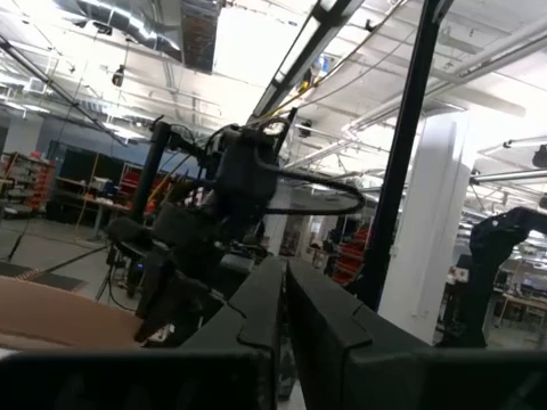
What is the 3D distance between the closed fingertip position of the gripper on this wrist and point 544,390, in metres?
0.076

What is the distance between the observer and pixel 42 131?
5003 mm

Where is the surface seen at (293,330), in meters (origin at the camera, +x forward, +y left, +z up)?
(0.093, -0.005, -0.032)

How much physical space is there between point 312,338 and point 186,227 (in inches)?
12.52

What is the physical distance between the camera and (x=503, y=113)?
11.952 feet

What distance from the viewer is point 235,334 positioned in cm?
6.2

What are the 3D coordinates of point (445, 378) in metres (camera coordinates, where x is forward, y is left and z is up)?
(0.036, -0.017, -0.017)

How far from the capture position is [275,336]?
0.064 metres

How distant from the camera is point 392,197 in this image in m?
0.785

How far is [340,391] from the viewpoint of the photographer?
0.203ft

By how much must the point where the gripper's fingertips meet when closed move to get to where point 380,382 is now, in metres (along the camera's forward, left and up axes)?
(-0.062, -0.010, -0.003)

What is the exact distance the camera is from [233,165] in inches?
15.46

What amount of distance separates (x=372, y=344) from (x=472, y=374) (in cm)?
2.5

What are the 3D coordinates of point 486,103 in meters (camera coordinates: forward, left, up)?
(3.556, -1.974, 0.950)

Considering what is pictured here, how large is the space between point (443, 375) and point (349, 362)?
0.023 m

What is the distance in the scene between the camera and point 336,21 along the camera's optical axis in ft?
6.826

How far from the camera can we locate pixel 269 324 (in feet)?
0.217

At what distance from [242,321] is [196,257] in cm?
32.1

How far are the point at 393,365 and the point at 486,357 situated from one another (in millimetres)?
11
